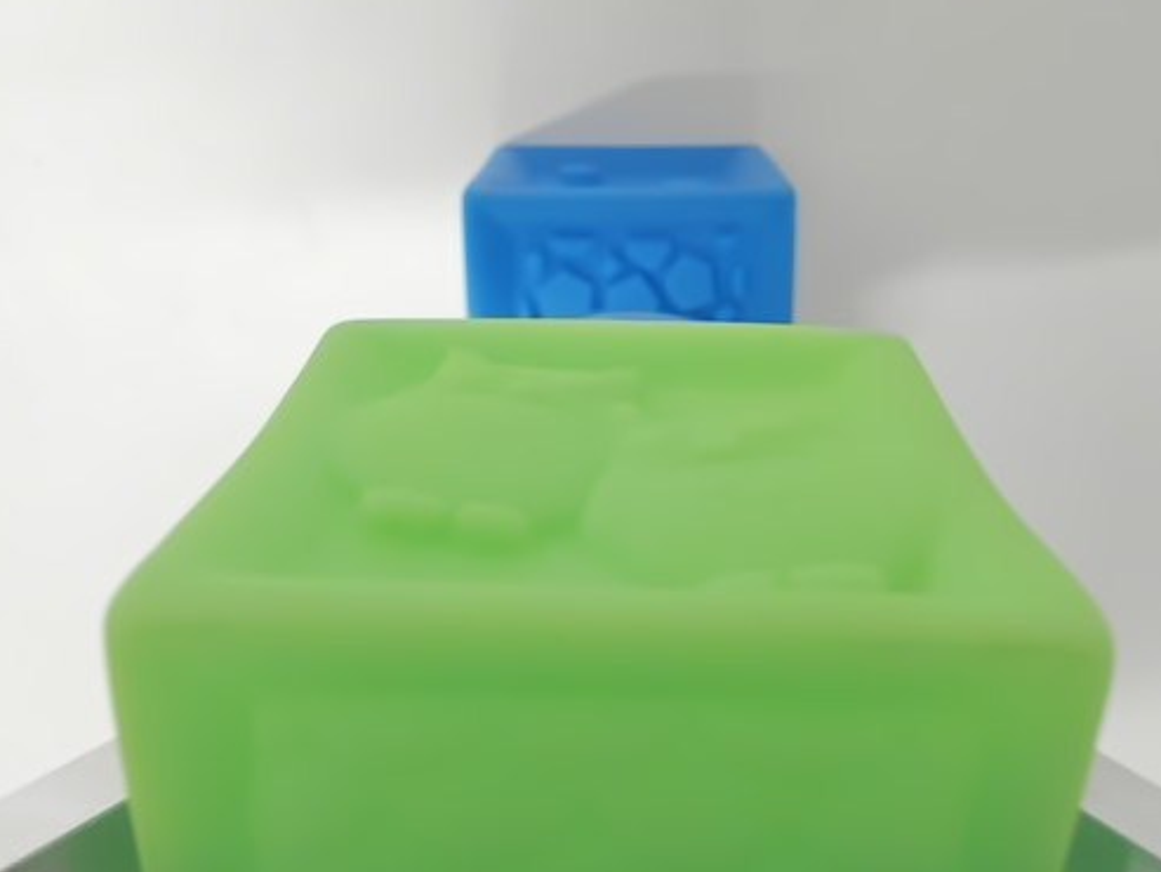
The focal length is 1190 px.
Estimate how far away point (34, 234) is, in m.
0.246
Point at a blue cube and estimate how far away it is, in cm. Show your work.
Pixel: (632, 232)
Opposite edges: (464, 230), (794, 234)
Apparent size = sqrt((794 - 464)^2 + (234 - 230)^2) = 330 px
True size: about 5.4 cm
Depth = focal length * true size / apparent size = 1190 * 5.4 / 330 = 19.5 cm
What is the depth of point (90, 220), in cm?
24.5
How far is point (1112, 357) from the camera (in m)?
0.251
